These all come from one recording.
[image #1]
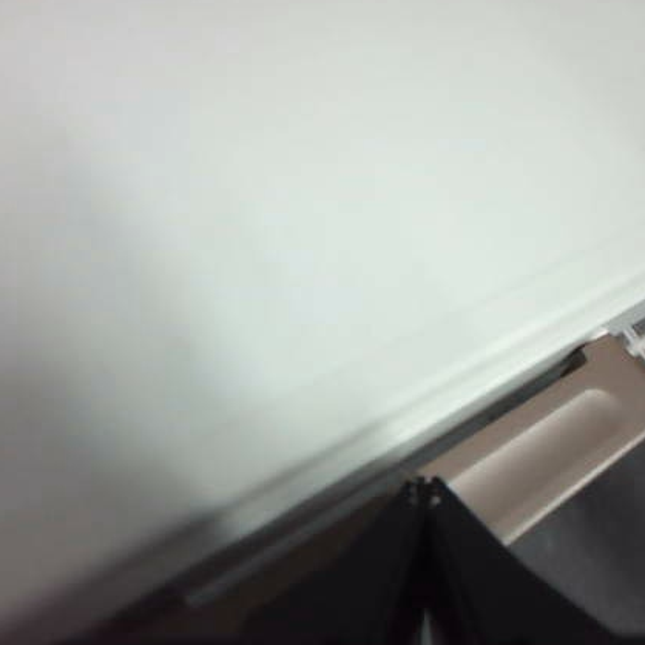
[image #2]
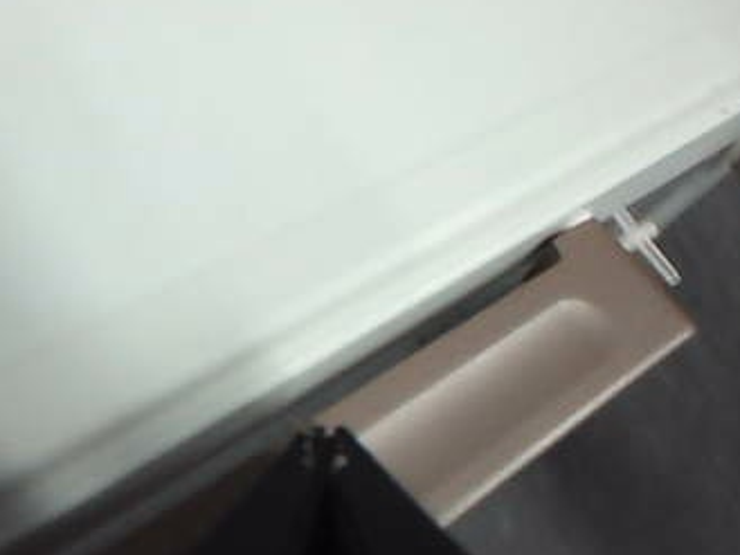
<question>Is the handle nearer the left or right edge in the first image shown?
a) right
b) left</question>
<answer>a)</answer>
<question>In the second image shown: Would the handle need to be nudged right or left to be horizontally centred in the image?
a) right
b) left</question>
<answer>b)</answer>
